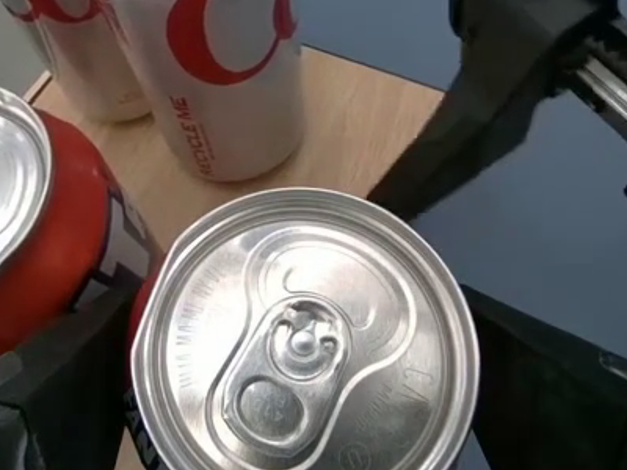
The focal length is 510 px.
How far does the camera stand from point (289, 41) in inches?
6.76

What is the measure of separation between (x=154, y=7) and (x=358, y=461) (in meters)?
0.123

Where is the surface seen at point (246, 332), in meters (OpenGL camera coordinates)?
(-0.011, -0.016, -0.081)

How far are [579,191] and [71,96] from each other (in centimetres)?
26.5

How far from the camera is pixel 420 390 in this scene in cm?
8.0

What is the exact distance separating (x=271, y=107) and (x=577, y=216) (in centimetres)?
17.8

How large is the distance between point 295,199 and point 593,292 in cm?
22.0

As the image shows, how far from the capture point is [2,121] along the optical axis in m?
0.102

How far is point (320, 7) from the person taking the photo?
336 mm

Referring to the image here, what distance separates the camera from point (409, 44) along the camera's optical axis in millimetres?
321

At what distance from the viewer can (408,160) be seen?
0.506 feet

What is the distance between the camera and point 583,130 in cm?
29.9

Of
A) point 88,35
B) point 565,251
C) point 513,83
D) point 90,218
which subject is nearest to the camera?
point 90,218

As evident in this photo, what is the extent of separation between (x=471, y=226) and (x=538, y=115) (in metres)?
0.082

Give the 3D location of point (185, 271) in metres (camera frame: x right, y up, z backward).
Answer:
(-0.022, -0.006, -0.085)

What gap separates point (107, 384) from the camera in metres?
0.080

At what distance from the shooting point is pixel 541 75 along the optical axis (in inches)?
5.77

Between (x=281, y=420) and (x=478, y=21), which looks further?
(x=478, y=21)

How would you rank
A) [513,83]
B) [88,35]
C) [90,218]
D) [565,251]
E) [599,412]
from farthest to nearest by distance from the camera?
[565,251]
[88,35]
[513,83]
[90,218]
[599,412]

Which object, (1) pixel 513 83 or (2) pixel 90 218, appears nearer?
(2) pixel 90 218

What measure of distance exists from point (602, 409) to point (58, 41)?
0.212 metres

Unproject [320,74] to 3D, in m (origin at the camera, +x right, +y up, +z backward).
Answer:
(0.003, 0.081, -0.255)
